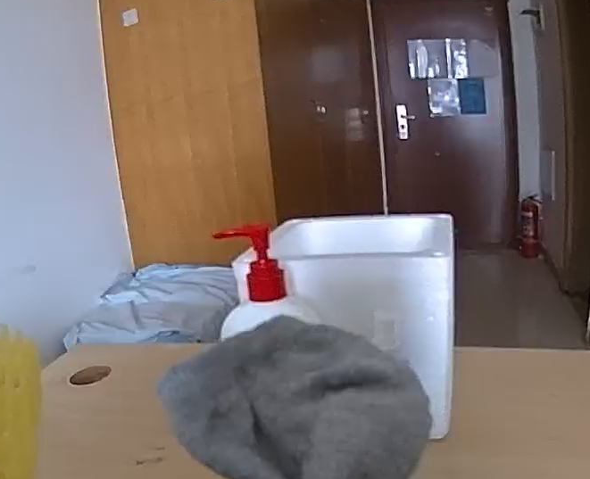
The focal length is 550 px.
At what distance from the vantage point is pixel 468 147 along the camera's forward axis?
397.2cm

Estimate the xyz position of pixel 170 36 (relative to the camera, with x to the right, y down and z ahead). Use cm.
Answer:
(-42.5, -72.8, 179.2)

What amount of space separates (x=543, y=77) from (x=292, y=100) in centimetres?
221.2

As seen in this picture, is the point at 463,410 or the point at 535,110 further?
the point at 535,110

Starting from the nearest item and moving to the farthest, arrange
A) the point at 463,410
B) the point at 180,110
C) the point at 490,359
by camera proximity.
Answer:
the point at 463,410
the point at 490,359
the point at 180,110

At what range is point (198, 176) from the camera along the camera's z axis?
1880 mm

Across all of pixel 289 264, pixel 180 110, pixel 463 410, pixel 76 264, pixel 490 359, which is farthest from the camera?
pixel 180 110

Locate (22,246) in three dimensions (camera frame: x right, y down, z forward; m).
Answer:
(-0.795, -0.015, 1.477)

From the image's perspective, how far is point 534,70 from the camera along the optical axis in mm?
3687

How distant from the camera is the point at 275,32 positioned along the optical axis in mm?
1898

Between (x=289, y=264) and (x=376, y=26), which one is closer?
(x=289, y=264)

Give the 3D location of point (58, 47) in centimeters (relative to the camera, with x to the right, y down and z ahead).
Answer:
(-76.7, -67.7, 163.2)

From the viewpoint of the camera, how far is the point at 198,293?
1.71 metres

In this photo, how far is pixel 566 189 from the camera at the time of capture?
2.88 metres

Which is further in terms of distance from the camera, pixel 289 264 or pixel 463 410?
pixel 463 410

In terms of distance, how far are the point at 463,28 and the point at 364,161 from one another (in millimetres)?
1421

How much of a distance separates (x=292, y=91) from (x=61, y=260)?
1.03m

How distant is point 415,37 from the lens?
3892 mm

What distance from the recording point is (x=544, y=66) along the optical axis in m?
3.28

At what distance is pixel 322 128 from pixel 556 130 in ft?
5.27

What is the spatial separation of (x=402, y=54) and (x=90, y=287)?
3069 millimetres

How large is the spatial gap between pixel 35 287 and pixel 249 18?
3.537ft

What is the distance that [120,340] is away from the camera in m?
1.49
